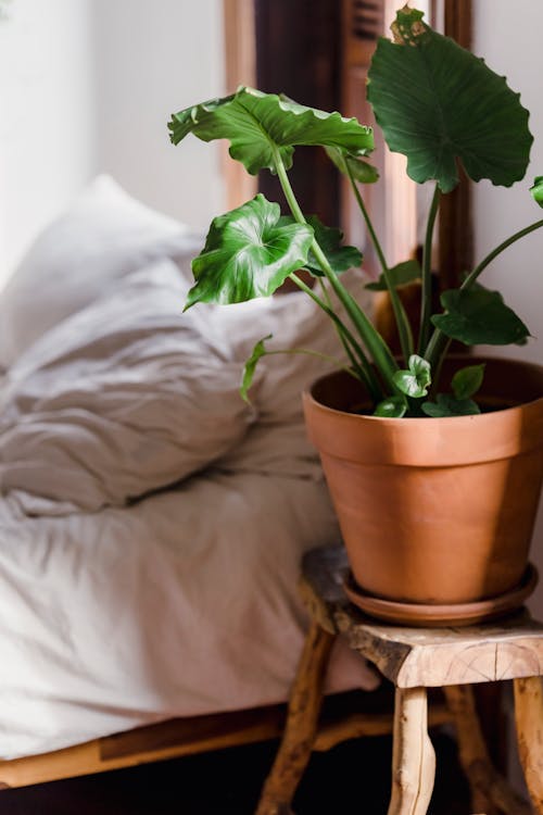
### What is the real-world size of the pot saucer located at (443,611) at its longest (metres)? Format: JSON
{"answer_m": 0.19}

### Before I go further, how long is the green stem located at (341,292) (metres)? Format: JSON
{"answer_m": 0.28}

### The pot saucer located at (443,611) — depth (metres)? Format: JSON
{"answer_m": 1.83}

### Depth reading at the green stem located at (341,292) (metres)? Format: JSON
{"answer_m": 1.82}

